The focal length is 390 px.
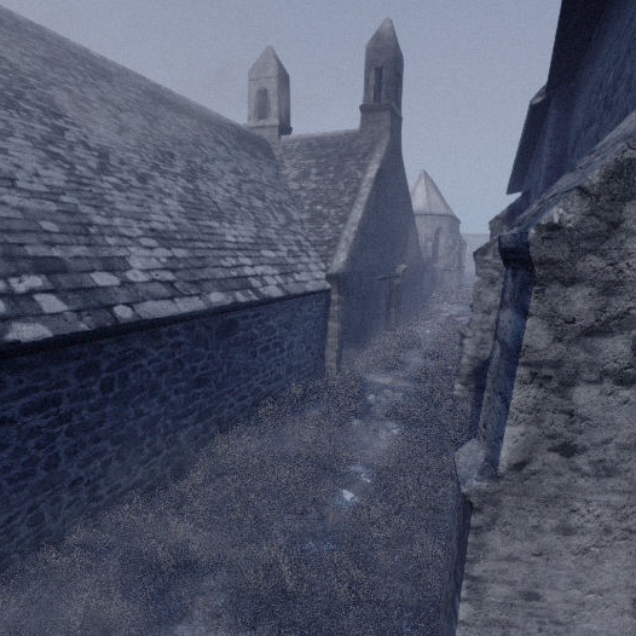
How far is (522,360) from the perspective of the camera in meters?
2.57

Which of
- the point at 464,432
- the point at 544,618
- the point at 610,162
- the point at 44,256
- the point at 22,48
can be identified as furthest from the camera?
the point at 22,48

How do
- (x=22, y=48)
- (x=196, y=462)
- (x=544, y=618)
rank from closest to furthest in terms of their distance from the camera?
(x=544, y=618), (x=196, y=462), (x=22, y=48)

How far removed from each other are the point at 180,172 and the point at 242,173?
3.45m

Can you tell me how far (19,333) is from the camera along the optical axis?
420cm

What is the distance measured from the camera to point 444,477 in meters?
6.15

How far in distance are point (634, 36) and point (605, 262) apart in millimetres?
3053

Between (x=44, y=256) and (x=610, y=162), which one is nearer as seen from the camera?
(x=610, y=162)

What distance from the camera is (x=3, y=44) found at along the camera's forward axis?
848 cm

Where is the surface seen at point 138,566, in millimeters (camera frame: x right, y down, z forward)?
(-2111, 2953, 4731)

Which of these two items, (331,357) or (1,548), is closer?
(1,548)

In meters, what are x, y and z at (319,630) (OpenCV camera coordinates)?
(0.03, 3.10, 3.82)

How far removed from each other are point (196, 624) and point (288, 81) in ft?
68.2

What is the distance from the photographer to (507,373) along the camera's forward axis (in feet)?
9.08

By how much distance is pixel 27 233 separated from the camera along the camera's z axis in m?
5.20

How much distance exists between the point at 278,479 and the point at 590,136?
6.86 metres

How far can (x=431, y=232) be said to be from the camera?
36633 mm

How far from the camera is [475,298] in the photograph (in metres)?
8.89

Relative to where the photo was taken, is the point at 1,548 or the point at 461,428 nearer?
the point at 1,548

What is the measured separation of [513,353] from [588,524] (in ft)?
4.55

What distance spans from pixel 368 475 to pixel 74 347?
4822mm

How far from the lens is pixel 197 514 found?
5.38 m

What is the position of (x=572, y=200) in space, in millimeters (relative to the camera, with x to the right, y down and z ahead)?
(1618, -746, 2350)
